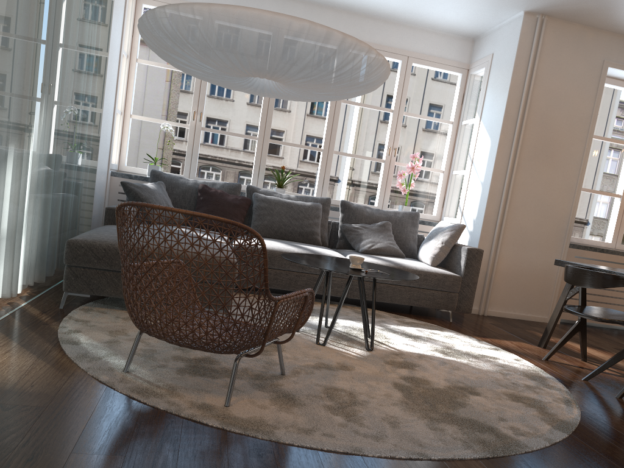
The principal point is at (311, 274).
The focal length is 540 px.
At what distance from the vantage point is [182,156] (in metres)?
60.0

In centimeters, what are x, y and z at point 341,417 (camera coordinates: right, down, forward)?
(12, 56, 210)

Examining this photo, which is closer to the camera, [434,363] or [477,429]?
[477,429]

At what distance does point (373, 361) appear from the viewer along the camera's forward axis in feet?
9.70

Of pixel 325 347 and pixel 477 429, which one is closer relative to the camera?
pixel 477 429

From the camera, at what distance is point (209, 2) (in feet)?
17.2

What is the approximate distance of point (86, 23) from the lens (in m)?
3.54

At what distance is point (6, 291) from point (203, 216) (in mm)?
1485

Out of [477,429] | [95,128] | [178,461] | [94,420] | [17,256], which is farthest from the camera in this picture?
[95,128]

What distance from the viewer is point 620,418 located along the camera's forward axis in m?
2.66

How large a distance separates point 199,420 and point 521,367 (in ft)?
7.29

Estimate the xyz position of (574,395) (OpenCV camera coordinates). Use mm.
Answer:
(1437, 661, 2953)

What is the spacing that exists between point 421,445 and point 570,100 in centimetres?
432

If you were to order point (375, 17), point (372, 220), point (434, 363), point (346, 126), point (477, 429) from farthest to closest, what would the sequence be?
point (346, 126) > point (375, 17) > point (372, 220) > point (434, 363) > point (477, 429)

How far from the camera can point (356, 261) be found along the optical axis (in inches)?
122

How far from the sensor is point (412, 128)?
176ft

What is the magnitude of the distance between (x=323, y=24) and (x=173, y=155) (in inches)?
2274

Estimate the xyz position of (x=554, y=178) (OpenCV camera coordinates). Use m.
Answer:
(2.32, -0.91, 5.15)

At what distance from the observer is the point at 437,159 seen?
5335cm

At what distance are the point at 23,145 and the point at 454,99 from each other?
3402 centimetres

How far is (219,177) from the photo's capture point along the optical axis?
59847mm

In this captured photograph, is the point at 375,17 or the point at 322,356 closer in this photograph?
the point at 322,356

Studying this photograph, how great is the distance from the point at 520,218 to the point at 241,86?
3.08 m
